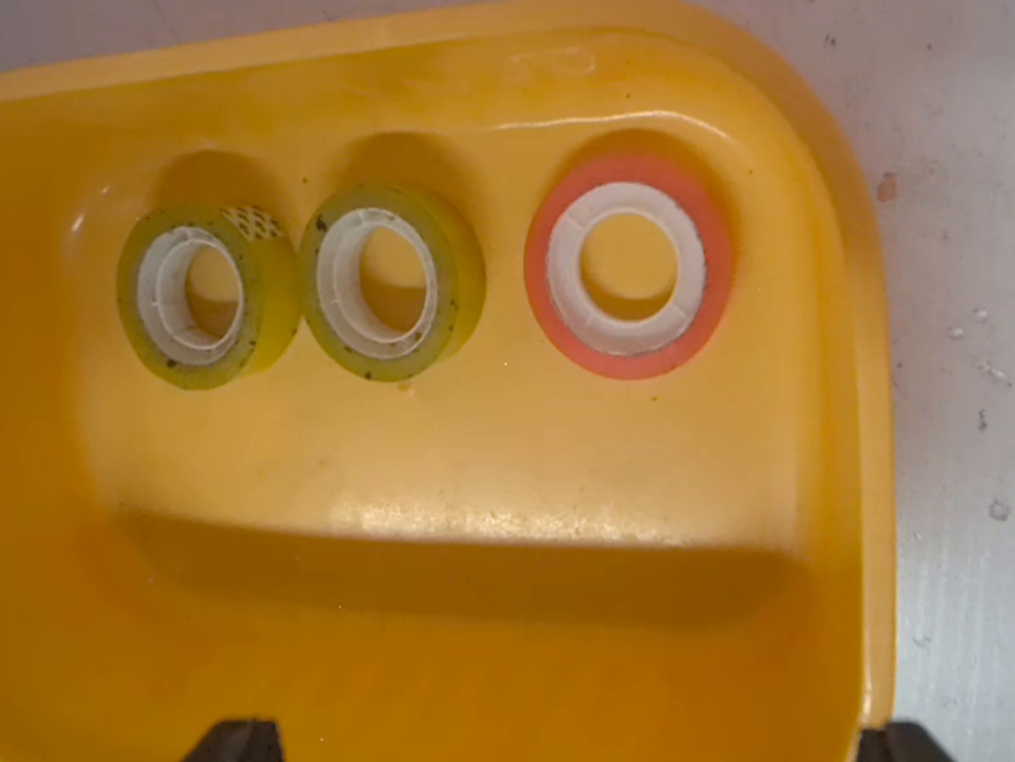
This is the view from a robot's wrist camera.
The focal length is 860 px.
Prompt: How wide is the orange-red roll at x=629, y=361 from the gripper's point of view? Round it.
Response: 5 centimeters

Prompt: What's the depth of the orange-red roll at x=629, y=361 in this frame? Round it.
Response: 22 centimeters

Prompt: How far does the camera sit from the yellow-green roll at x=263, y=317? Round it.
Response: 23 centimeters

